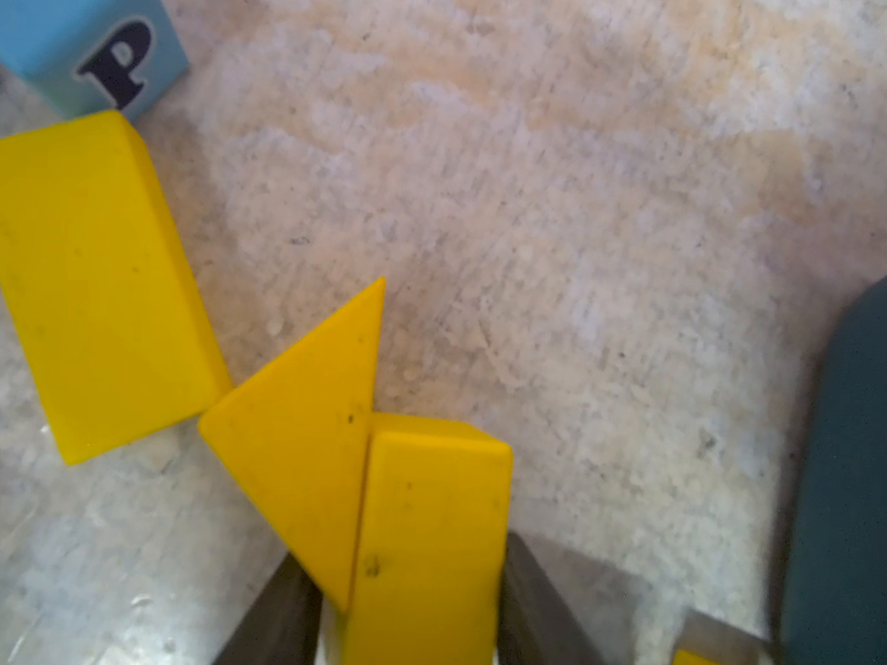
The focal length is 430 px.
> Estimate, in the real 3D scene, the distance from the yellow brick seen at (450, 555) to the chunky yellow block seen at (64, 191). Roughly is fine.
That's roughly 10 cm.
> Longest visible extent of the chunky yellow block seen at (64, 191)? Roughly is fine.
Roughly 6 cm.
